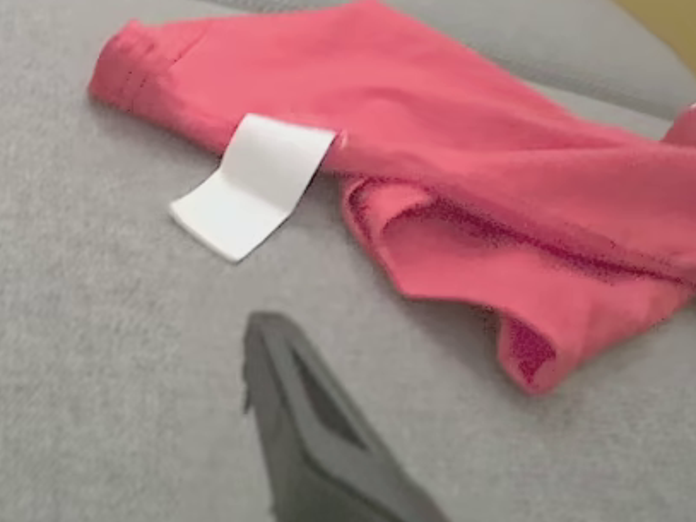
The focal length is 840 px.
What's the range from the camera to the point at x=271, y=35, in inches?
around 11.9 inches

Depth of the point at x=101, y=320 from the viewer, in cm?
around 18.6 centimeters

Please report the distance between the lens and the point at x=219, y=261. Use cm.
around 22.2 centimeters

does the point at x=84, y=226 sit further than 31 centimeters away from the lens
nope

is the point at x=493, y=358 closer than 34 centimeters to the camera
yep

